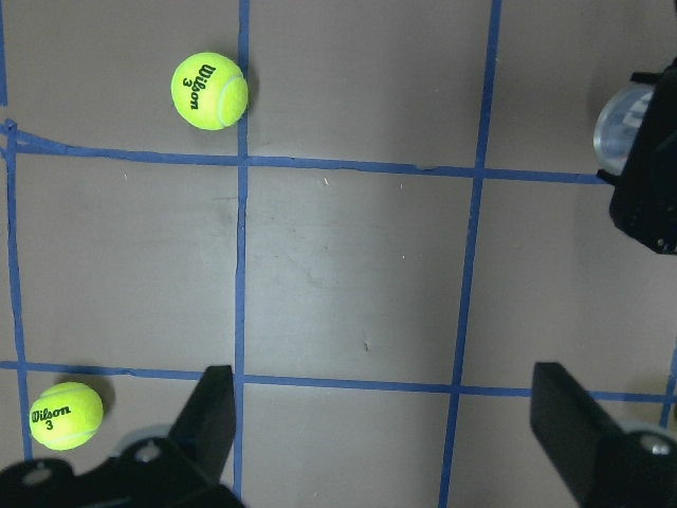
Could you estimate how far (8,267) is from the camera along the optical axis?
519mm

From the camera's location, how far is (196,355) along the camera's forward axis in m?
0.54

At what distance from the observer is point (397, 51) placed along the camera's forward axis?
1.564 feet

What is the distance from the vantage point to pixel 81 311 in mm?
531

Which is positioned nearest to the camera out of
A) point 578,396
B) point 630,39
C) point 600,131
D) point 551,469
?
point 578,396

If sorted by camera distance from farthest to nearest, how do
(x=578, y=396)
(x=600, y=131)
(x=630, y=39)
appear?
1. (x=630, y=39)
2. (x=600, y=131)
3. (x=578, y=396)

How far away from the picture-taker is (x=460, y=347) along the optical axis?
53.9 centimetres

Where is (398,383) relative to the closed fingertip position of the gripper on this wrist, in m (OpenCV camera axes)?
(0.045, 0.107, 0.389)

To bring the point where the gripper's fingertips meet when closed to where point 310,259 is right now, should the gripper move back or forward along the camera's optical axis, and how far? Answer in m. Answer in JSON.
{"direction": "forward", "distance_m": 0.360}

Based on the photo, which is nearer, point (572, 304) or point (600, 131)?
point (600, 131)

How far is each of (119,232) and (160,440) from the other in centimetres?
45.9

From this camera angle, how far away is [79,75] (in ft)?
1.58

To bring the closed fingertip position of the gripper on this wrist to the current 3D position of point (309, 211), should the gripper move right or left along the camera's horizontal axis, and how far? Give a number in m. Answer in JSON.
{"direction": "left", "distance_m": 0.050}

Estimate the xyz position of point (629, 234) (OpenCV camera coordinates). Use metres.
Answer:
(0.184, -0.011, 0.322)

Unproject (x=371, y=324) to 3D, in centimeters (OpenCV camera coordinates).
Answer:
(2.6, 7.8, 53.4)

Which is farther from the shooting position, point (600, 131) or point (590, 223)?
point (590, 223)

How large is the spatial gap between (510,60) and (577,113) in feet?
0.28

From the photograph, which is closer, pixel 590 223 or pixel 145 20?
pixel 145 20

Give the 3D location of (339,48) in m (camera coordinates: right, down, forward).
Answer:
(-0.008, -0.196, 0.476)

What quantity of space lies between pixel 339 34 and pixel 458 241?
237 mm

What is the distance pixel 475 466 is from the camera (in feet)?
1.87

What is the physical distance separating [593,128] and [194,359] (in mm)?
481

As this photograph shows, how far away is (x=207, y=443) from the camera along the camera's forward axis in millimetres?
117

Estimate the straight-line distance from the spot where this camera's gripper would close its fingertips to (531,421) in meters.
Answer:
0.05

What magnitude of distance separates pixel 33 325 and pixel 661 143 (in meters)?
0.60

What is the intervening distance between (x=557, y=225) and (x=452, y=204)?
113 millimetres

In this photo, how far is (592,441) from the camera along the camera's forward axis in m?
0.11
